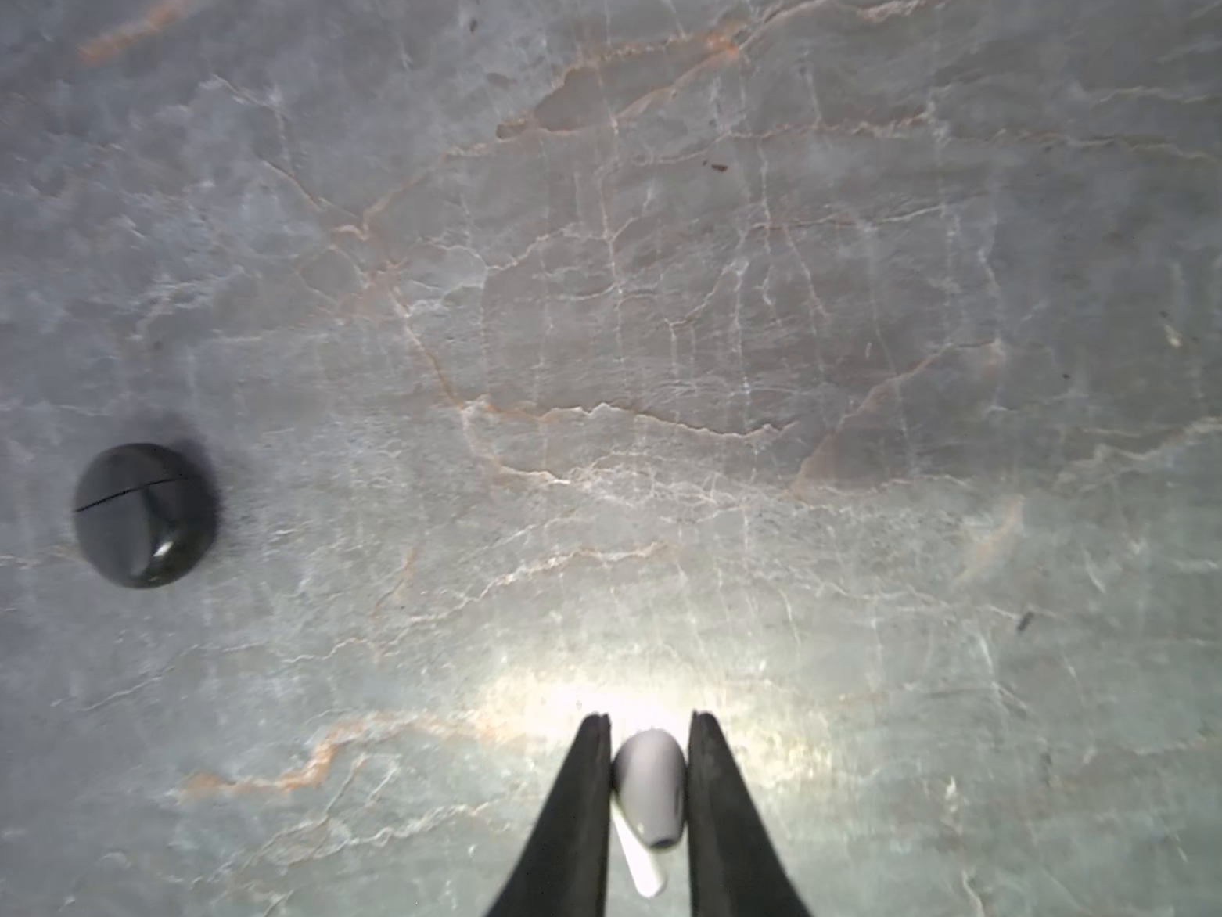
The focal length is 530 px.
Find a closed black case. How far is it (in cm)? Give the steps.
Location: (143, 514)
Edge pixels: (145, 443), (145, 588)
Size in pixels = 588 - 443 = 145 px
True size ~ 4.8 cm
Depth = focal length * true size / size in pixels = 530 * 4.8 / 145 = 17.5 cm
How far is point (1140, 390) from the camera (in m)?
0.130
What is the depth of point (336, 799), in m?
0.200
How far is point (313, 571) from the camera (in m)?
0.192
